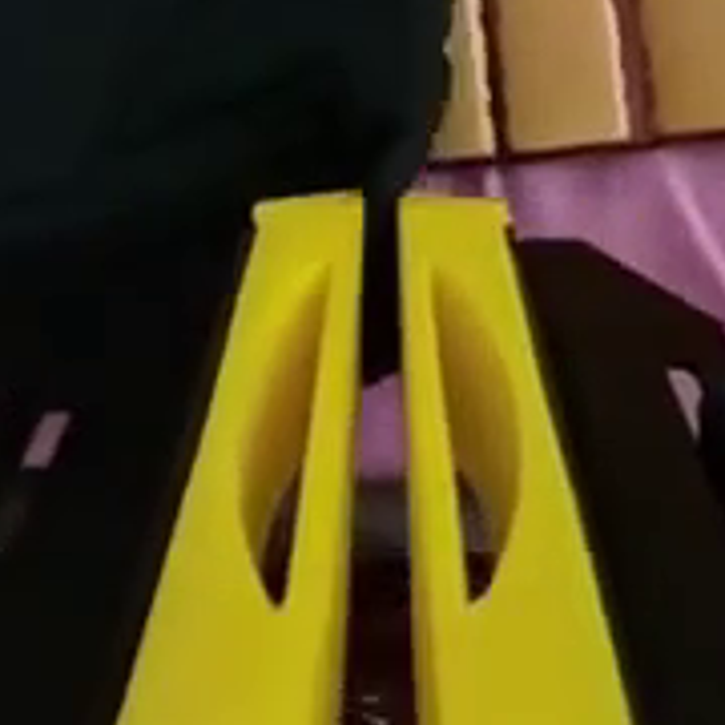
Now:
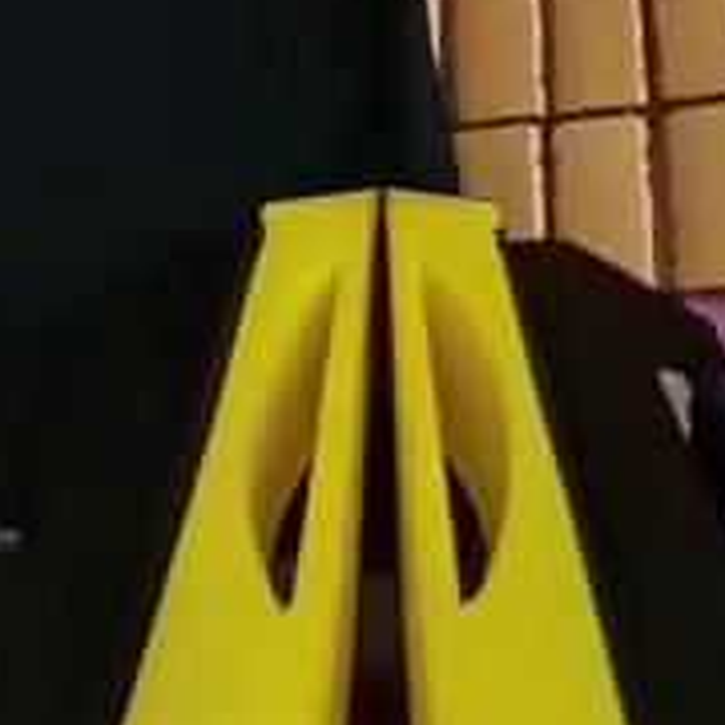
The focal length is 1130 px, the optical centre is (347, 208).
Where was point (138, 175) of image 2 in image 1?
[16, 39]
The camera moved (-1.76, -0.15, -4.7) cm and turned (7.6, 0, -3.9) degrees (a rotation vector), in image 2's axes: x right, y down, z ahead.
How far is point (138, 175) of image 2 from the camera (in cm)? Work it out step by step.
Match in image 1: (16, 39)
Lens distortion: too large to triangulate
Estimated depth ≈ 29.8 cm
